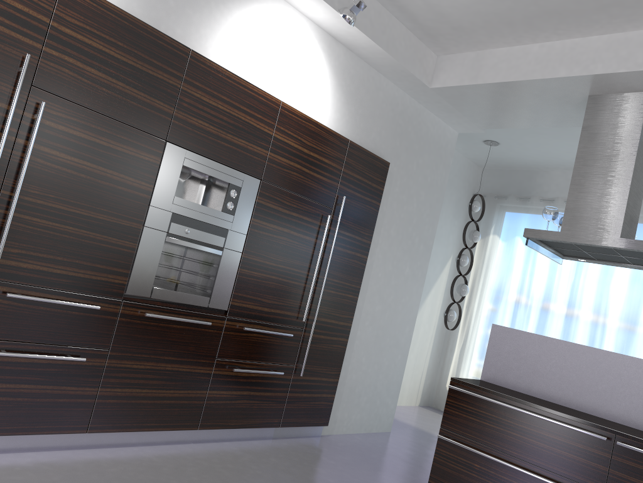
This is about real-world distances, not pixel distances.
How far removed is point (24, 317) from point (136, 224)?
788 mm

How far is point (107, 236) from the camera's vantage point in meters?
3.22

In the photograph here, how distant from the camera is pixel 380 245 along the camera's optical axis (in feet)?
17.1

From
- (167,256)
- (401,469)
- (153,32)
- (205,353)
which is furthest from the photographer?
(401,469)

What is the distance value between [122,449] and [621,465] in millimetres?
2957

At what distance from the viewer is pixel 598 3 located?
3677mm

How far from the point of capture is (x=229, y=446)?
399 cm

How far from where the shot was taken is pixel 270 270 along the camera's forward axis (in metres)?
4.16

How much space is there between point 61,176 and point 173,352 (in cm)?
132

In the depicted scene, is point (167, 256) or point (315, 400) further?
point (315, 400)

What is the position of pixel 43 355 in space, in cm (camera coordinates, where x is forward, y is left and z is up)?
(299, 150, -61)

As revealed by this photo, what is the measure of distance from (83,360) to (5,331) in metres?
0.44

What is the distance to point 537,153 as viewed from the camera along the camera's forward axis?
6.89 meters

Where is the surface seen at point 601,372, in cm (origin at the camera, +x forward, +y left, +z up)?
(379, -191, -89)

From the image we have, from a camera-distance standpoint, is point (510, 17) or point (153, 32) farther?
point (510, 17)

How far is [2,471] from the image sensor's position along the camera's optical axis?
2.76m

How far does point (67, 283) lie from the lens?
3082 millimetres

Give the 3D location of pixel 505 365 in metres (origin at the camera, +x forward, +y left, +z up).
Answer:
(4.24, -1.40, -0.94)

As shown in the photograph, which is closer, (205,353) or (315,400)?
(205,353)

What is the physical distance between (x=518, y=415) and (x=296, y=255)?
1.94 m

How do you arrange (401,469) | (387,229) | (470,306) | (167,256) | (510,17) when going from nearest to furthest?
1. (167,256)
2. (510,17)
3. (401,469)
4. (387,229)
5. (470,306)

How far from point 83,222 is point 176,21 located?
53.8 inches

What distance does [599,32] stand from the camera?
157 inches
